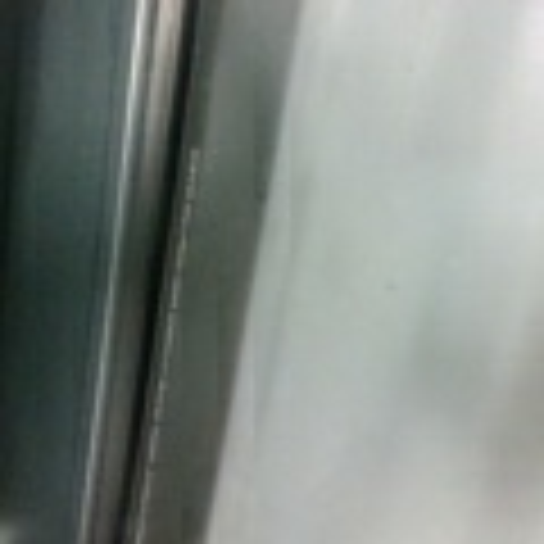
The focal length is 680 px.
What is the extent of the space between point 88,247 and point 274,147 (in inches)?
2.53

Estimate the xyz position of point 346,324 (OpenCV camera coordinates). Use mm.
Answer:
(16, 9, 208)

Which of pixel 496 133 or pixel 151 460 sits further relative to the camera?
pixel 151 460

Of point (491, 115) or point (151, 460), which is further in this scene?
point (151, 460)

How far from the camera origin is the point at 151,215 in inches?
8.05

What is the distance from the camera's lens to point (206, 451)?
0.794ft

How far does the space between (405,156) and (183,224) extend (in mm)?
73

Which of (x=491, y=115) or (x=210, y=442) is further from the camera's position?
(x=210, y=442)

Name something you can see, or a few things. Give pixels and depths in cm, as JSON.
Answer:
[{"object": "grey counter", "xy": [396, 283], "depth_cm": 19.8}]

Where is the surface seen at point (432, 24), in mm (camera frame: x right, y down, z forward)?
(36, -70, 181)

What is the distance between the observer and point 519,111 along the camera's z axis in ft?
0.573

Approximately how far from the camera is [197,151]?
0.705 ft

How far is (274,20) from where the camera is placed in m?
0.201

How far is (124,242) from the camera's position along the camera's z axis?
203mm

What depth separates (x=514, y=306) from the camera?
0.184m

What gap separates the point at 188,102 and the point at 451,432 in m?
0.124

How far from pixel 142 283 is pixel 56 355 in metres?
0.045

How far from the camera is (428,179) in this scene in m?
0.188
